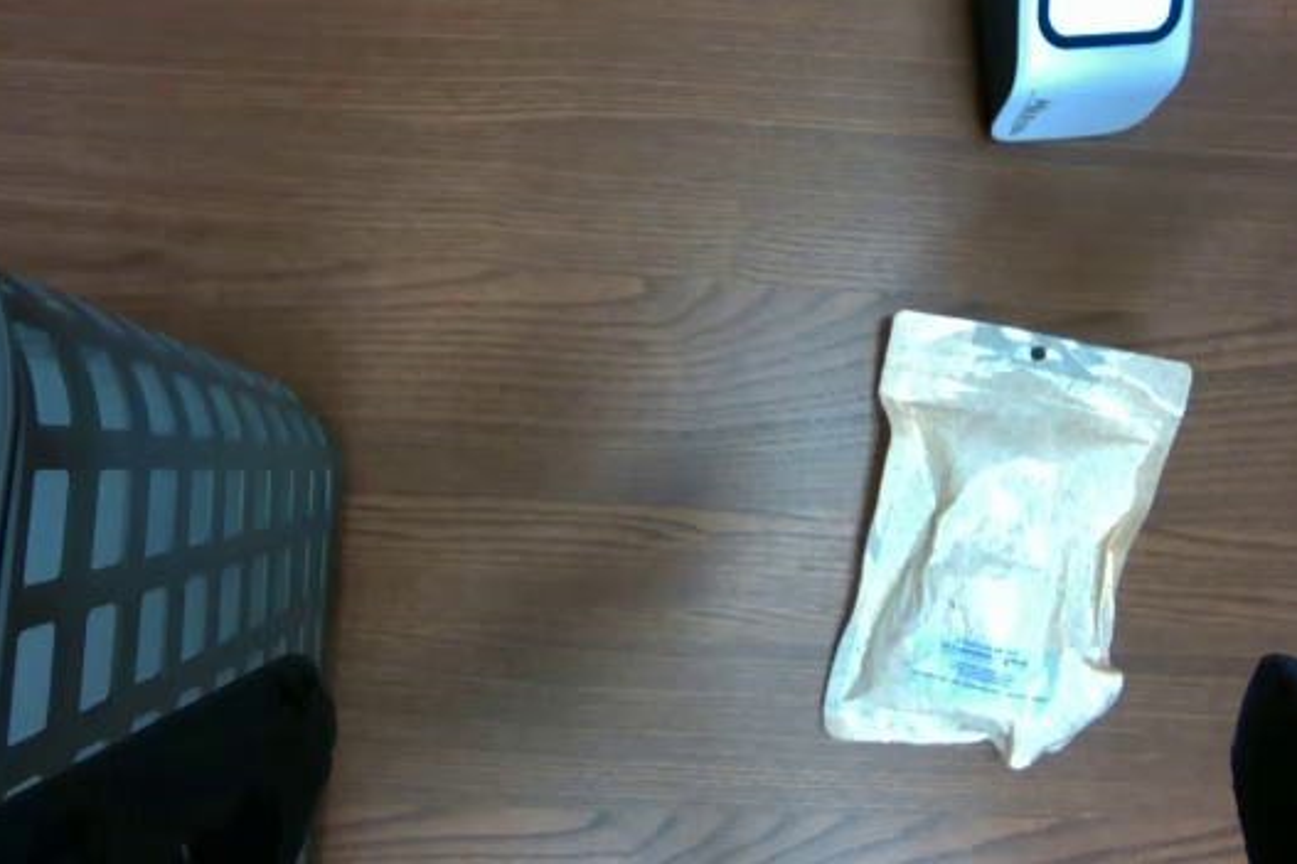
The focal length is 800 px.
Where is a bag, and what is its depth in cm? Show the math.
Position in the image: (1034, 417)
Edge pixels: (972, 739), (1044, 334)
Apparent span = √((1044 - 972)² + (739 - 334)²) = 411 px
Physical span ≈ 21.7 cm
Distance = focal length · physical span / apparent span = 800 · 21.7 / 411 = 42.2 cm
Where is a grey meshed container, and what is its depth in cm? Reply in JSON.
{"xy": [141, 461], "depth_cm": 22.1}
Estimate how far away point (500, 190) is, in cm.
43.2
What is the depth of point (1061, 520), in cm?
41.5
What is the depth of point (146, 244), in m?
0.42
